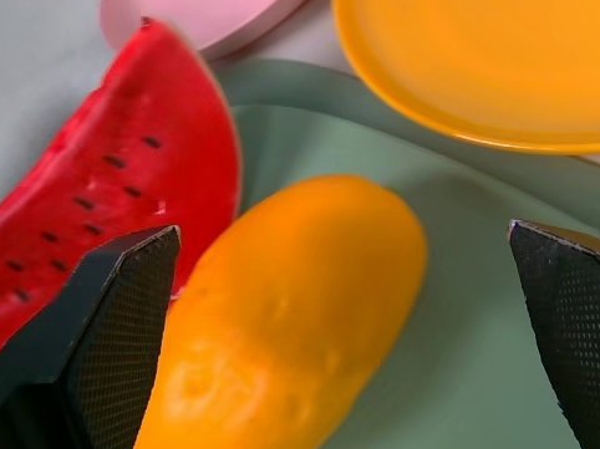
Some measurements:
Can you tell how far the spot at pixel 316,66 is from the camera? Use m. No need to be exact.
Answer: 0.21 meters
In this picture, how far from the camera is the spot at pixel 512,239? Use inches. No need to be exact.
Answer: 4 inches
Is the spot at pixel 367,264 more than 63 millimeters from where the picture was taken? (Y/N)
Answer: Y
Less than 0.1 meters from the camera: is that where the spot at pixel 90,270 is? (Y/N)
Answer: Y
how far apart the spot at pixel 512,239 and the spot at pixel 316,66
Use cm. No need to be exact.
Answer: 14 centimeters
